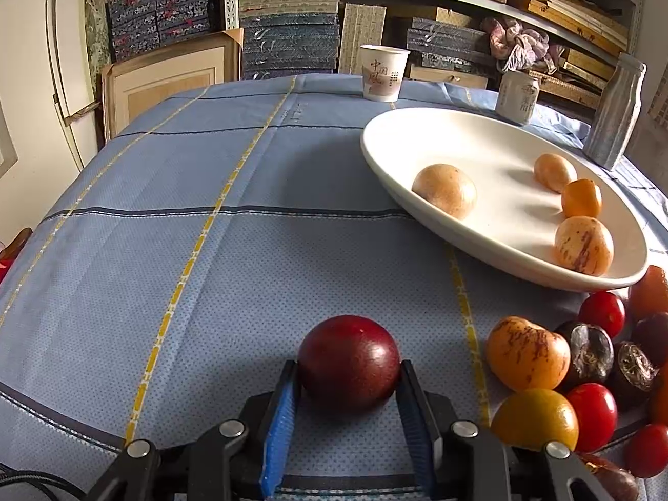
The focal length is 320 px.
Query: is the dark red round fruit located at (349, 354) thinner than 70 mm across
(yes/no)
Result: yes
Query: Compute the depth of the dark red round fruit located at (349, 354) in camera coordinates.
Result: around 4.0 in
